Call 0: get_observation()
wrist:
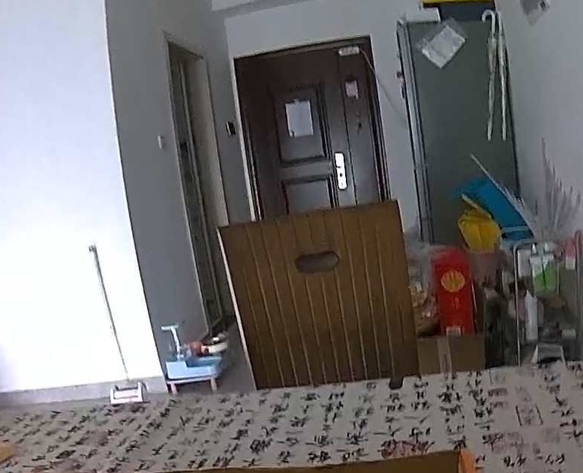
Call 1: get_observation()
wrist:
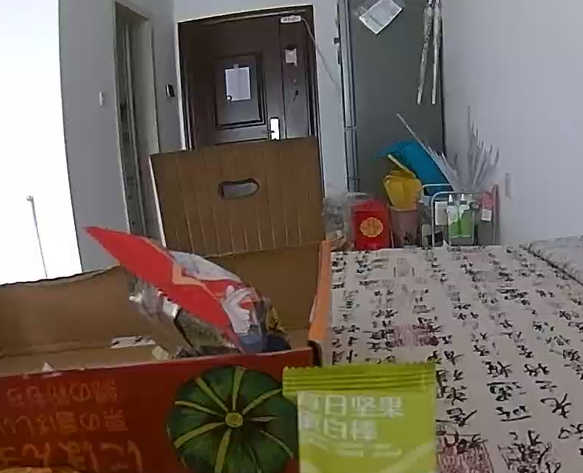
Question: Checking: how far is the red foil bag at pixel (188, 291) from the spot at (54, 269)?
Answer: 2.88 m

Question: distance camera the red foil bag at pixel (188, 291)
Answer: 0.23 m

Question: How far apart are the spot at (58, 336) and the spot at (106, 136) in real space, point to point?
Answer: 3.10 m

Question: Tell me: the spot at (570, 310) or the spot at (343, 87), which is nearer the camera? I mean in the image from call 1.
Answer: the spot at (570, 310)

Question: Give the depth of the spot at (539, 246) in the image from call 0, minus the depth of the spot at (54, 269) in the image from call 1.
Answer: -1.07 m

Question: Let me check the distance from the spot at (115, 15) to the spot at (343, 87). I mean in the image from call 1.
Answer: 1.65 m

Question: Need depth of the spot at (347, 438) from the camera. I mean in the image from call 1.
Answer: 0.14 m

